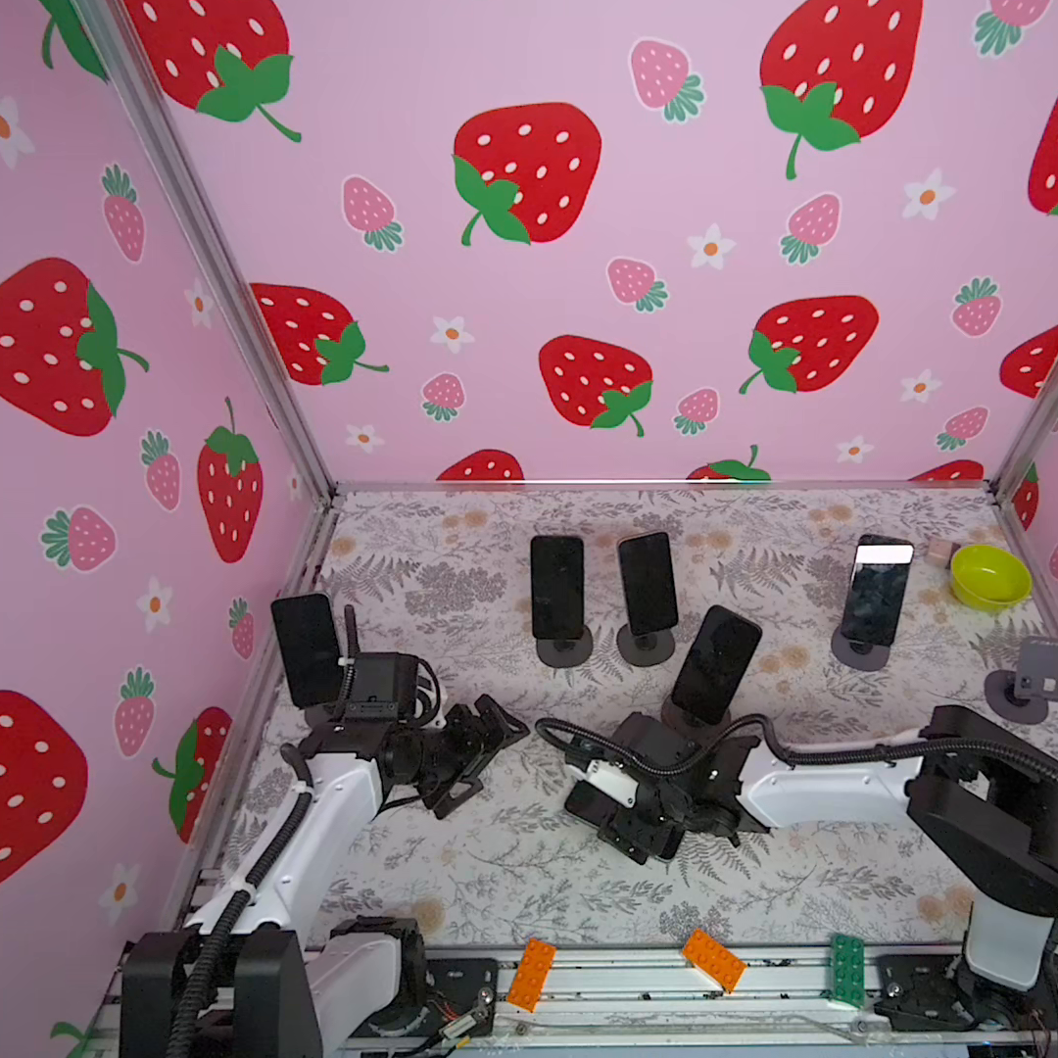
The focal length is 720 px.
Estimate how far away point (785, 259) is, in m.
0.967
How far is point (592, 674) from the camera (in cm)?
100.6
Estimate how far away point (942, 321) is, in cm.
104.2
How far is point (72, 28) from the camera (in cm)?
72.0
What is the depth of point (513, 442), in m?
1.207
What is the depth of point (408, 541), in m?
1.164
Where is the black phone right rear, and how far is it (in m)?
(880, 571), 0.959 m
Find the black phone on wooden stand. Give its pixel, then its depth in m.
(709, 675), 1.016 m
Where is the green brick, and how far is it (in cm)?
(847, 953), 76.8 cm
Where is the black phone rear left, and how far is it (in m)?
(558, 577), 0.952 m
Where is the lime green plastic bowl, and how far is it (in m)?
(987, 577), 1.104 m
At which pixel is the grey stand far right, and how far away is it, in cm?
(1039, 677), 92.6 cm
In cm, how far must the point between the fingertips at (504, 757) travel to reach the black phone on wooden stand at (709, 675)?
31.8
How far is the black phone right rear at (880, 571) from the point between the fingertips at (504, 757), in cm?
54.4
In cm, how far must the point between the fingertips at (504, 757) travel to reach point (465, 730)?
10.8
